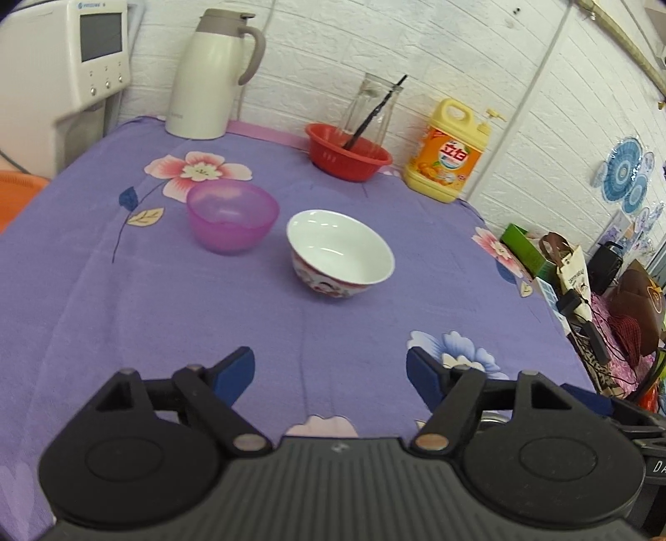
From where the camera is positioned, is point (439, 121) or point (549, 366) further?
point (439, 121)

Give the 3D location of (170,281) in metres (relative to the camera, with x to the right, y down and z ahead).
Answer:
(-0.158, 0.005, 0.253)

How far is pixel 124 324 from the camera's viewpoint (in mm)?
202

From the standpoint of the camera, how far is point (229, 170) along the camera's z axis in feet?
1.45

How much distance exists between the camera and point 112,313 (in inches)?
7.99

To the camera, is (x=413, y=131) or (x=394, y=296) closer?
(x=394, y=296)

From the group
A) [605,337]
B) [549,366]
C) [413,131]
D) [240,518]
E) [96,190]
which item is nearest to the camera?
[240,518]

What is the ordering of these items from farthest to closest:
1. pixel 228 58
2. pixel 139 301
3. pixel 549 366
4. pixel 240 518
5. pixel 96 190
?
pixel 228 58
pixel 549 366
pixel 96 190
pixel 139 301
pixel 240 518

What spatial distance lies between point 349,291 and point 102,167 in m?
0.40

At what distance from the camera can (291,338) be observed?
0.868 ft

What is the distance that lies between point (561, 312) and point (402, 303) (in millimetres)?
598

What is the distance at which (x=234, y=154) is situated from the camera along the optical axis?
0.49 m

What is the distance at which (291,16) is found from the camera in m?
0.47

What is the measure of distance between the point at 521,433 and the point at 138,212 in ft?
1.26

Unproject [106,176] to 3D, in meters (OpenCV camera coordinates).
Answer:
(-0.327, -0.139, 0.319)

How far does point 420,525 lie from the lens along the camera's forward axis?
35 millimetres

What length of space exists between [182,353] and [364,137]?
512 millimetres

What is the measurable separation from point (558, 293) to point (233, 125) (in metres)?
1.05

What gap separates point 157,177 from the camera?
361mm

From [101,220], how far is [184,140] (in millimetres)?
285

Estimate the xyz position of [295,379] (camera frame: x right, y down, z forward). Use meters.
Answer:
(-0.038, 0.082, 0.236)

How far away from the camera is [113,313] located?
20.4cm
